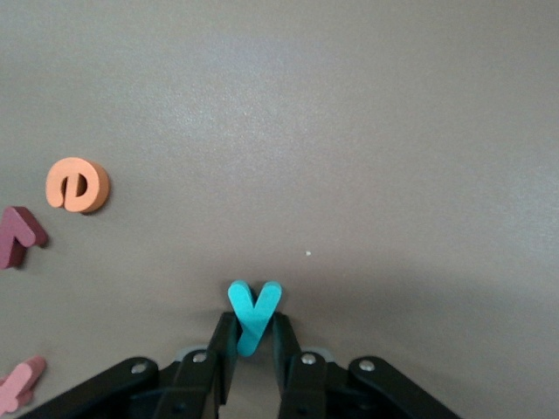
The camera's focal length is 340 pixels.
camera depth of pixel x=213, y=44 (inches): 6.2
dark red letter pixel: x=20, y=236
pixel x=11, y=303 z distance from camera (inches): 6.4
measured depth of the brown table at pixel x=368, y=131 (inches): 6.0
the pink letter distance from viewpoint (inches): 6.1
